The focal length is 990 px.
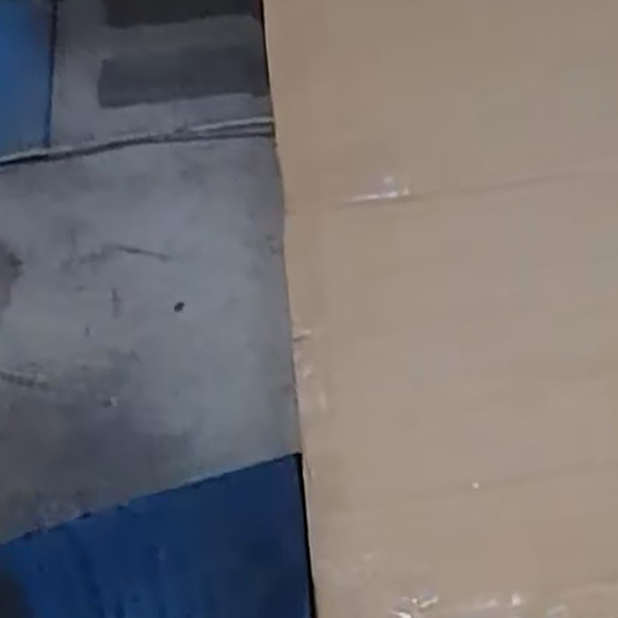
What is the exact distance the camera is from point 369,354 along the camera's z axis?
56.0cm

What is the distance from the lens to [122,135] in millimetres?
1643

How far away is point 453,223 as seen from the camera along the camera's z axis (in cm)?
60.9

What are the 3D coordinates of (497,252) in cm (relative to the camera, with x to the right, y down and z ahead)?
(11.5, -3.5, 60.1)

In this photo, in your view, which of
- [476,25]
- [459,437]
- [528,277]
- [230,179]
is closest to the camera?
[459,437]

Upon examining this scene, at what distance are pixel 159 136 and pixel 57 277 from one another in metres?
0.300

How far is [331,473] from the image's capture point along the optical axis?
0.507 m

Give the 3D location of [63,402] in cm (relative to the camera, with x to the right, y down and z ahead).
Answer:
(-32.2, 12.8, 139.8)

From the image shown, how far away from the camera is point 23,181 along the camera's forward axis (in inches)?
64.38

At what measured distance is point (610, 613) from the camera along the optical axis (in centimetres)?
45.3

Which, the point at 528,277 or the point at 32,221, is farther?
the point at 32,221

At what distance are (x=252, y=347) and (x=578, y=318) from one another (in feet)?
2.804

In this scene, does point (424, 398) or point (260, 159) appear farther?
point (260, 159)

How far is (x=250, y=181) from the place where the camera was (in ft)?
5.046

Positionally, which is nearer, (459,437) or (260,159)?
(459,437)

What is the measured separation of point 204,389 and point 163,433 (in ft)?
0.264

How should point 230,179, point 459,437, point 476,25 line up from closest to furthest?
point 459,437 → point 476,25 → point 230,179

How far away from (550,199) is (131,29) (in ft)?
3.902

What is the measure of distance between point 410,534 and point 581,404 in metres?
0.125

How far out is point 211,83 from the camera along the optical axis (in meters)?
1.706

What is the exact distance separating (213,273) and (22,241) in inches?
11.57

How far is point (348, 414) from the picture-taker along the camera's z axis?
532mm

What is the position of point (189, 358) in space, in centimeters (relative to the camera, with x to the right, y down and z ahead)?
(-16.1, 7.1, 142.6)
